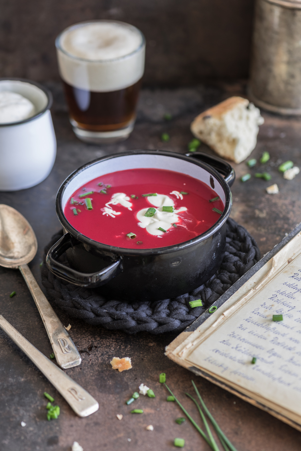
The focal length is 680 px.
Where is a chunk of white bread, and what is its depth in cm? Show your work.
Position in the image: (229, 127)
Opposite edges: (191, 131), (262, 123)
Apparent span = sqrt((262 - 191)^2 + (131 - 123)^2) = 71 px
Physical span ≈ 7.0 cm
Depth = focal length * physical span / apparent span = 680 * 7.0 / 71 = 67.0 cm
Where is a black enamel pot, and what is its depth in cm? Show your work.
Position in the image: (143, 262)
Opposite edges: (58, 276), (230, 193)
Apparent span = sqrt((230 - 58)^2 + (276 - 193)^2) = 191 px
Physical span ≈ 13.2 cm
Depth = focal length * physical span / apparent span = 680 * 13.2 / 191 = 47.0 cm
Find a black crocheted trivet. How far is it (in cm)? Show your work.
Position in the image: (153, 310)
Opposite edges: (66, 312), (259, 258)
Apparent span = sqrt((259 - 66)^2 + (312 - 258)^2) = 200 px
Physical span ≈ 14.2 cm
Depth = focal length * physical span / apparent span = 680 * 14.2 / 200 = 48.3 cm
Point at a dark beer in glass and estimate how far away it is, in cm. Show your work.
Position in the image: (101, 78)
Opposite edges: (99, 20), (103, 142)
Apparent span = sqrt((103 - 99)^2 + (142 - 20)^2) = 122 px
Physical span ≈ 11.8 cm
Depth = focal length * physical span / apparent span = 680 * 11.8 / 122 = 65.8 cm
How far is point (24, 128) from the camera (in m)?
0.584
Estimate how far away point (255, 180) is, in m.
0.636
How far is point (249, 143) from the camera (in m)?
0.668
